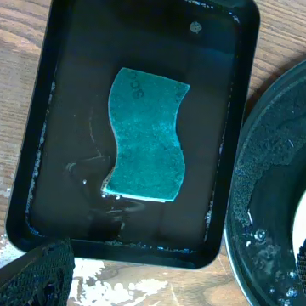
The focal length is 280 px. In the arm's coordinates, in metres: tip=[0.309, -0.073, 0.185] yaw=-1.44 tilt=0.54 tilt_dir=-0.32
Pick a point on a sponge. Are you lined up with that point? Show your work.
Sponge: at (146, 135)
Where the gripper would land: (138, 191)
Gap right in the image ≈ 0.007 m
Gap up in the image ≈ 0.055 m
Image right, in the arm's axes = (cos(yaw), sin(yaw)) = (cos(-1.44), sin(-1.44)) = (0.130, -0.991)
Image up, in the arm's axes = (-sin(yaw), cos(yaw)) = (0.991, 0.130)
Move = gap right × image right + gap up × image up = 0.007 × (0.130, -0.991) + 0.055 × (0.991, 0.130) = (0.055, 0.000) m
Goal = tip + move = (0.309, -0.073) + (0.055, 0.000) = (0.364, -0.073) m
Distance to move = √(0.055² + 0.000²) = 0.055 m
Lined up (within 0.02 m)? 0.055 ≥ 0.02, so no
